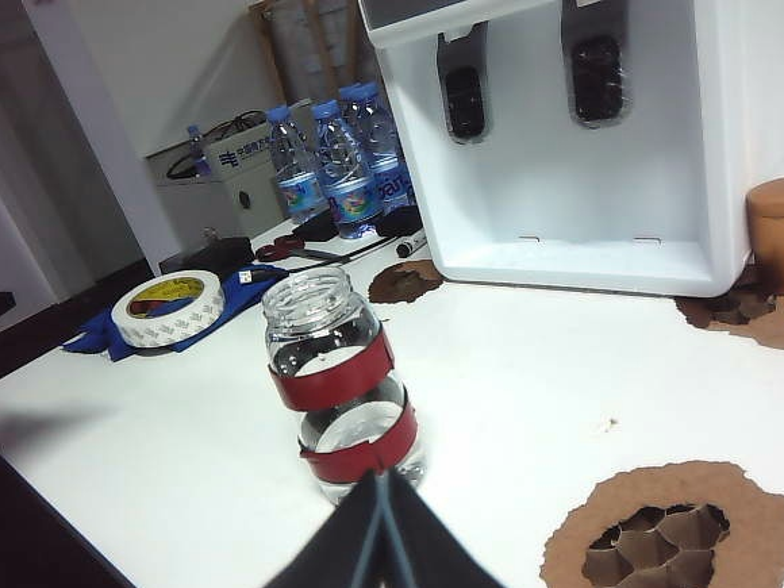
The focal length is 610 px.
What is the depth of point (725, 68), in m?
0.345
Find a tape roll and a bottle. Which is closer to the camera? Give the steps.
Tape roll: at (143, 331), depth ≈ 61.8 cm
Bottle: at (345, 175), depth ≈ 74.4 cm
Comparison: 61.8 < 74.4
Closer to the camera: tape roll
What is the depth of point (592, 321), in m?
0.433
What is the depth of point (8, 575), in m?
1.633
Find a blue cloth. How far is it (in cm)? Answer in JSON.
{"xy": [99, 331], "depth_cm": 73.9}
